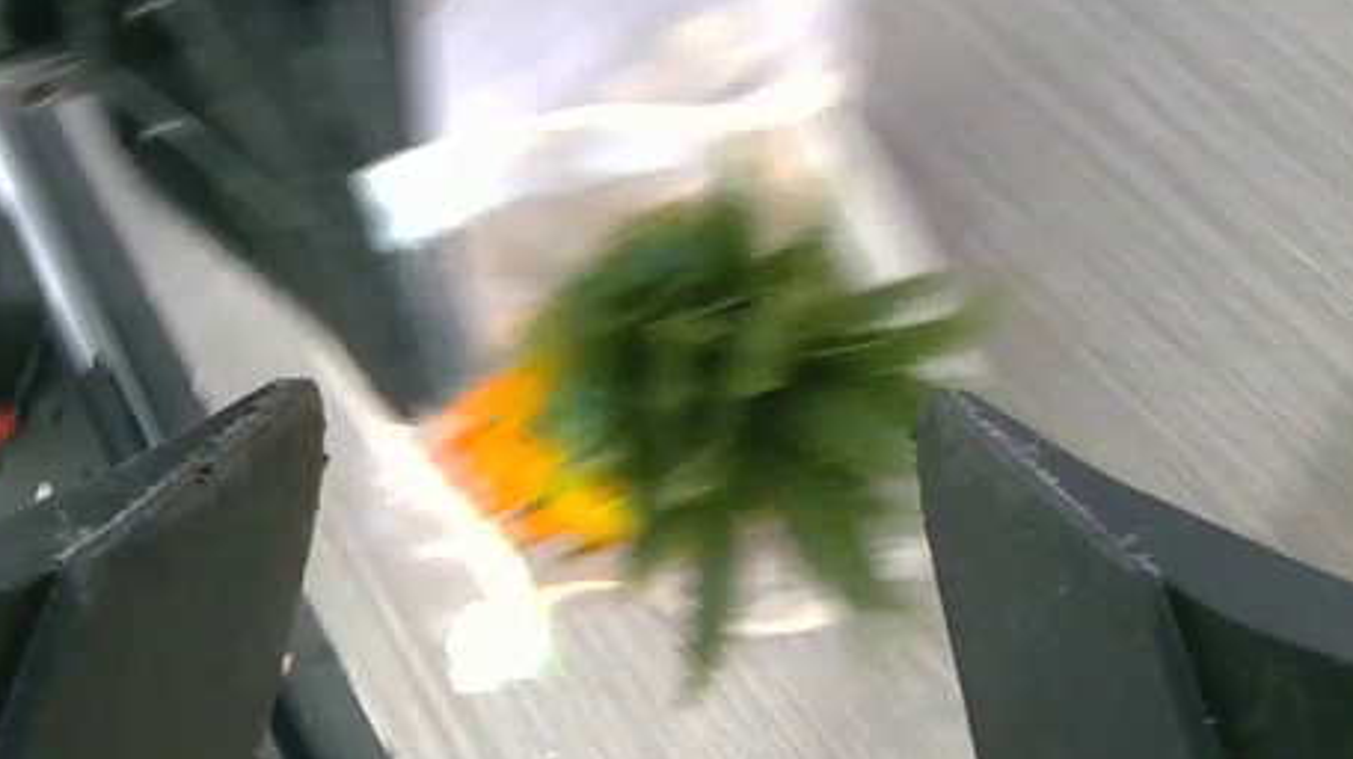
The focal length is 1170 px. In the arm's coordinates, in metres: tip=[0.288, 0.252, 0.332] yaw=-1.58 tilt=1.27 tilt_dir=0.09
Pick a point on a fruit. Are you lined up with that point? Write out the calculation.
Fruit: at (544, 452)
Going straight down, the gripper lands at: (878, 625)
Gap right in the image: about -0.045 m
Gap up in the image: about 0.018 m
Image right, in the arm's axes = (cos(yaw), sin(yaw)) = (cos(-1.58), sin(-1.58)) = (-0.009, -1.000)
Image up, in the arm's axes = (-sin(yaw), cos(yaw)) = (1.000, -0.009)
Move = gap right * image right + gap up * image up = -0.045 * (-0.009, -1.000) + 0.018 * (1.000, -0.009) = (0.018, 0.045) m
New position = tip + move = (0.288, 0.252) + (0.018, 0.045) = (0.306, 0.297) m
Length of the move = sqrt(0.018^2 + 0.045^2) = 0.048 m
Lined up (within 0.02 m)? 0.048 >= 0.02, so no
